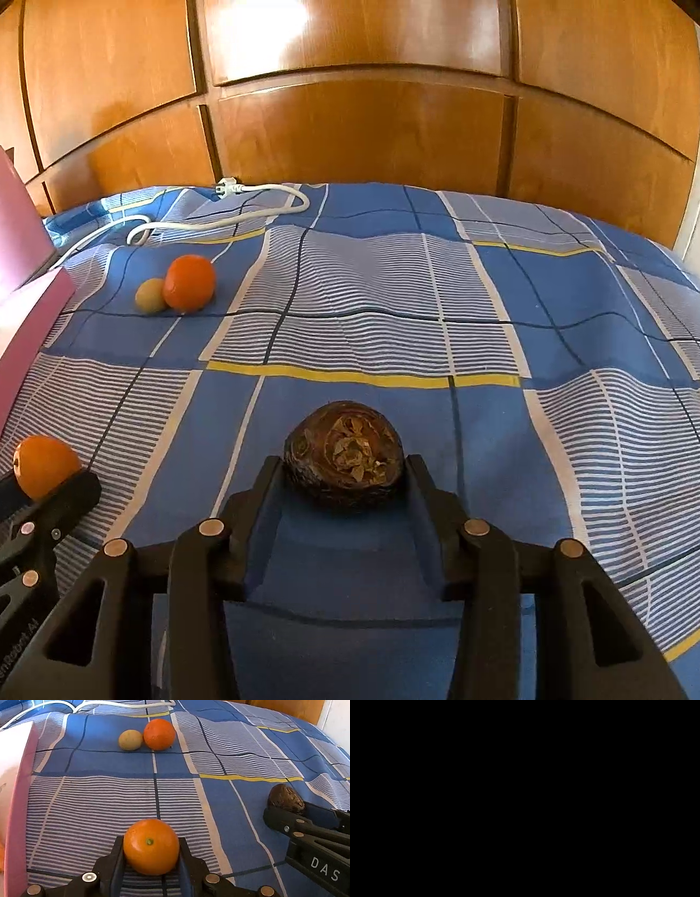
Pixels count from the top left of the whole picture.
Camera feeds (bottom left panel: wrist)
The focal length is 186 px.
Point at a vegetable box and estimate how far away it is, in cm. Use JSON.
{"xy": [20, 777], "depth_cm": 13.0}
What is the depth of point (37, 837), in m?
0.119
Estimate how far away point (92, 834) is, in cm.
12.7
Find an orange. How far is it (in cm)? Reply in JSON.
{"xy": [151, 851], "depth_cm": 9.2}
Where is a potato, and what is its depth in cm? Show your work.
Pixel: (131, 740)
Edge pixels: (117, 740), (142, 740)
Size in pixels = 142 − 117 = 25 px
True size ≈ 2.9 cm
Distance from the camera = focal length × true size / size in pixels = 186 × 2.9 / 25 = 21.6 cm
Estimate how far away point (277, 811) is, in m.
0.126
